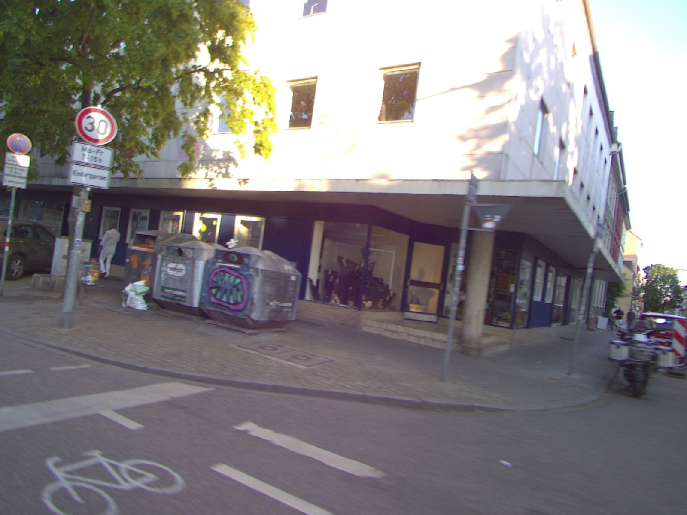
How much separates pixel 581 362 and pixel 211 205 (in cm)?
1189

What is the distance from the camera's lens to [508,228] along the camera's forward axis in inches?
456

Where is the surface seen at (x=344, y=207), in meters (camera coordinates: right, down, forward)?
(0.01, -1.28, 11.43)

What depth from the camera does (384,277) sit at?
45.8 ft

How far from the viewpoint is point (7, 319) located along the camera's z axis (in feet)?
23.7

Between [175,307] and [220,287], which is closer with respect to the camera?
[220,287]

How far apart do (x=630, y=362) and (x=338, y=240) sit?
378 inches

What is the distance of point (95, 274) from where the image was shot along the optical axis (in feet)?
28.3

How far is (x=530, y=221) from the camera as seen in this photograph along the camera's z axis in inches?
398

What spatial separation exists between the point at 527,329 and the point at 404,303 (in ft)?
13.2

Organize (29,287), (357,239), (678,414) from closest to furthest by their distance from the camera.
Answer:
(678,414) → (29,287) → (357,239)

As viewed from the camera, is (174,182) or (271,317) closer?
(271,317)

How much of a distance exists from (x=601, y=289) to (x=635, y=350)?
27054 millimetres

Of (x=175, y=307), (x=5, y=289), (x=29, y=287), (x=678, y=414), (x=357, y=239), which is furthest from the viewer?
(x=357, y=239)

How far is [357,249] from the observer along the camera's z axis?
13.9 meters

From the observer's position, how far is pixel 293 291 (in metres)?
9.01

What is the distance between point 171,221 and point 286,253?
597 centimetres

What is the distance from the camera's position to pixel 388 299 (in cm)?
1265

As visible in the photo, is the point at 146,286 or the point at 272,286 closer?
the point at 272,286

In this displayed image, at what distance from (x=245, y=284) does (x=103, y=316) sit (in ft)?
9.49

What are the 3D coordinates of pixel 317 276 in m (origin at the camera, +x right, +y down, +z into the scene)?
(-0.78, 0.54, 12.70)

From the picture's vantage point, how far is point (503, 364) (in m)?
9.31

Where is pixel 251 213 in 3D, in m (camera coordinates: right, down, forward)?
(-2.84, -1.30, 12.99)
